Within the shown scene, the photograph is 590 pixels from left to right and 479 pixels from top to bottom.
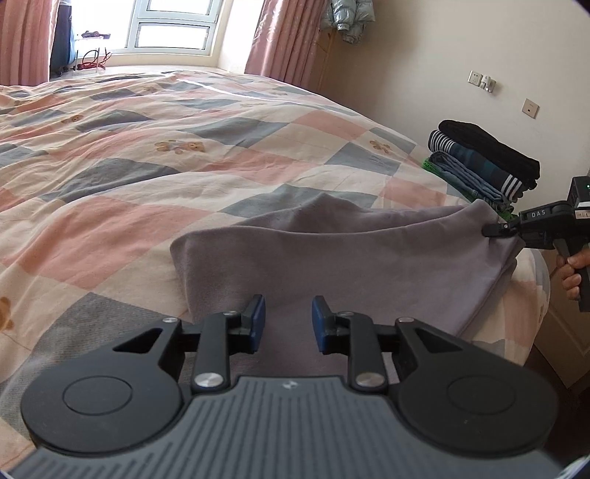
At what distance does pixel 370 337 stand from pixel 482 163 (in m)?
0.649

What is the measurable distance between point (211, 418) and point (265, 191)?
0.304 metres

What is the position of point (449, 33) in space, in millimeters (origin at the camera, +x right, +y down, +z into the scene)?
(1024, -1293, 1173)

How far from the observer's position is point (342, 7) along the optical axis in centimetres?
133.7

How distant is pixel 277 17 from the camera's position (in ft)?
4.791

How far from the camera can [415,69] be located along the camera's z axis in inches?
57.59

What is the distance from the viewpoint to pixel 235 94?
2.702 ft

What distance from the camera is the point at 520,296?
291 millimetres

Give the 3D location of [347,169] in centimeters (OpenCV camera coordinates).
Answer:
(10.1, -11.3, 46.5)

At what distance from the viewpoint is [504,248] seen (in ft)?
0.986

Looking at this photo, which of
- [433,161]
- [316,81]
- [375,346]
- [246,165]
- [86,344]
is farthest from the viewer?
[316,81]

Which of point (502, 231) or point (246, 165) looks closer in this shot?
point (502, 231)

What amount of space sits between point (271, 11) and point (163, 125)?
1718mm

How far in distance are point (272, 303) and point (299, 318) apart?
0.021 meters

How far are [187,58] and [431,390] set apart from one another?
275.4cm

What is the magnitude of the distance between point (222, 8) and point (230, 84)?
181.0 centimetres

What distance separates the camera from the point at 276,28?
1.508 metres

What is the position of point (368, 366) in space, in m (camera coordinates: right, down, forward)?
(0.021, 0.035, 0.065)

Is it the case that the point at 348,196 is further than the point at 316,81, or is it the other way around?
the point at 316,81

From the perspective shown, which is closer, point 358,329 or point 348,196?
point 358,329

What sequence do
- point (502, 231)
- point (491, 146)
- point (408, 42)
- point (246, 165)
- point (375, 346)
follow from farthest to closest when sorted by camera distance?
1. point (408, 42)
2. point (491, 146)
3. point (246, 165)
4. point (502, 231)
5. point (375, 346)

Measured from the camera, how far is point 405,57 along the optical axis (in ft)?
4.882

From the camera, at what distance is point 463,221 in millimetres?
318
